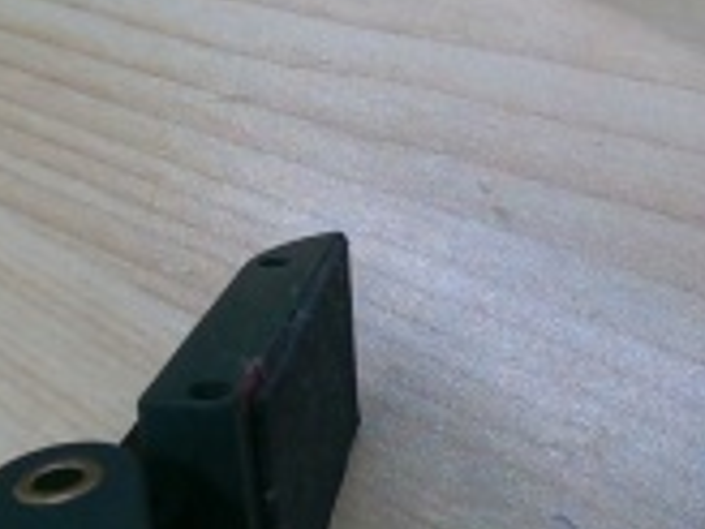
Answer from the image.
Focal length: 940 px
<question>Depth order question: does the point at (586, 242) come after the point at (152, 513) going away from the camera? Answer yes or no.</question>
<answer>Yes.</answer>
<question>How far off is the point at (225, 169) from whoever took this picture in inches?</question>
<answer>Depth: 5 in.</answer>
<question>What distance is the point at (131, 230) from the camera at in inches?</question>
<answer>It's 5 in away.</answer>
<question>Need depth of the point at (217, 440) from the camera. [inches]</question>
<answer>3 in.</answer>
